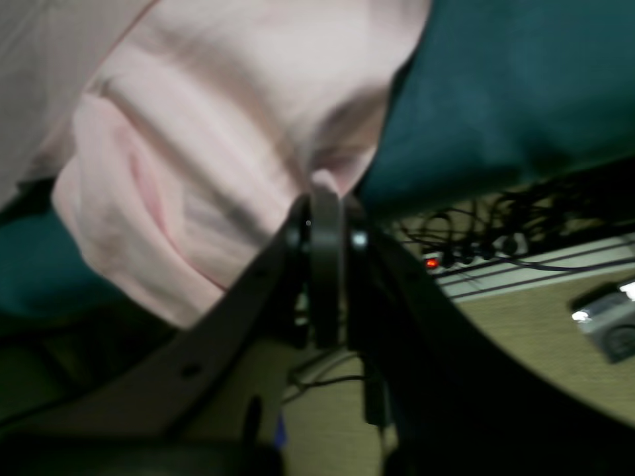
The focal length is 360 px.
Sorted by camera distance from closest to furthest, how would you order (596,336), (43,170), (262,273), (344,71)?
(262,273)
(344,71)
(43,170)
(596,336)

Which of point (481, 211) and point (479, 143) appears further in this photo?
point (481, 211)

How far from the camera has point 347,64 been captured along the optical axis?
0.119 meters

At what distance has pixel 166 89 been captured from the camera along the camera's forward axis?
0.459ft

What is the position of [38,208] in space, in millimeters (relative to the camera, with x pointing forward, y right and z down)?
(244, -181, -19)

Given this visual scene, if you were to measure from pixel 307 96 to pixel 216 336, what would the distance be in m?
0.085

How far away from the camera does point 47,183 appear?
237 millimetres

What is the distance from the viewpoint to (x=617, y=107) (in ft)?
0.280

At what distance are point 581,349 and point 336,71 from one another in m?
0.768

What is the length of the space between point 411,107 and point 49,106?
8.24 inches

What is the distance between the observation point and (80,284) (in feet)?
0.763

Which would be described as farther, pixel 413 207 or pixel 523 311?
pixel 523 311

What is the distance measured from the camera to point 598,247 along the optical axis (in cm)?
61.2

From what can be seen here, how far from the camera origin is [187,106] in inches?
5.42

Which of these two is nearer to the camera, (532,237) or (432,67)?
(432,67)

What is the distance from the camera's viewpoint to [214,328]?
0.068m

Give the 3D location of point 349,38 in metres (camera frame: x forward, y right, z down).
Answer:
(0.118, 0.011, -0.065)

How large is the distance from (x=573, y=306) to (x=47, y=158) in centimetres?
79.1

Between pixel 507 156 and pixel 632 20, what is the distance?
0.040 meters

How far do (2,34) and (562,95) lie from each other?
1.065 ft

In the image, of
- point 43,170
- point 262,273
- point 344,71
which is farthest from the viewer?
point 43,170

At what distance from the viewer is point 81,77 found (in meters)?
0.191

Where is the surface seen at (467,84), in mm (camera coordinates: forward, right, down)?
(102, 44, -44)
